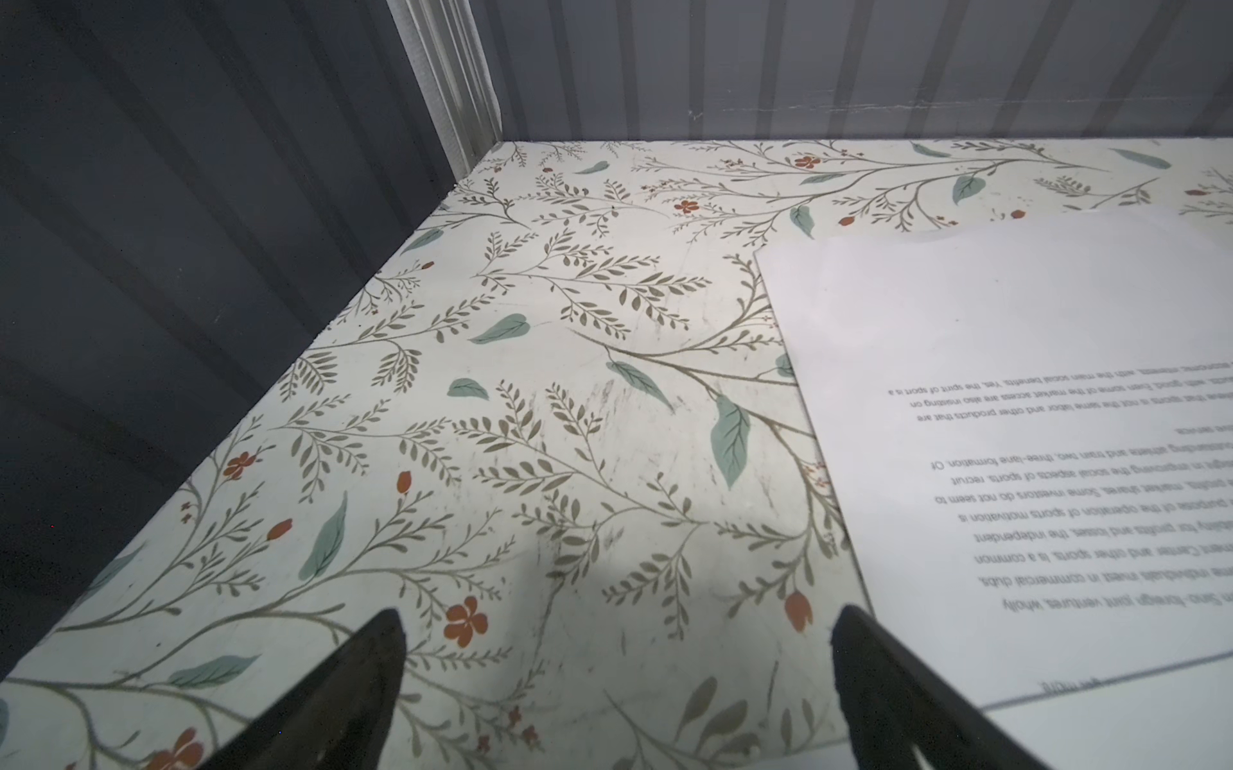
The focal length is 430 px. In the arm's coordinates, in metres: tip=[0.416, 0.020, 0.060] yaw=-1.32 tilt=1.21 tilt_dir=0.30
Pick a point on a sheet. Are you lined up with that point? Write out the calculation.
Sheet: at (618, 618)
Spot straight below the gripper: (633, 681)
Gap right in the picture ≈ -0.005 m
Gap up in the picture ≈ 0.017 m
Picture right, in the arm's axes = (cos(yaw), sin(yaw)) = (cos(-1.32), sin(-1.32)) = (0.248, -0.969)
Picture up, in the arm's axes = (-sin(yaw), cos(yaw)) = (0.969, 0.248)
Move = gap right * picture right + gap up * picture up = -0.005 * (0.248, -0.969) + 0.017 * (0.969, 0.248) = (0.015, 0.009) m
New position = tip + move = (0.416, 0.020) + (0.015, 0.009) = (0.431, 0.029) m
Length of the move = sqrt(0.015^2 + 0.009^2) = 0.017 m
Lined up (within 0.02 m)? 0.017 < 0.02, so yes
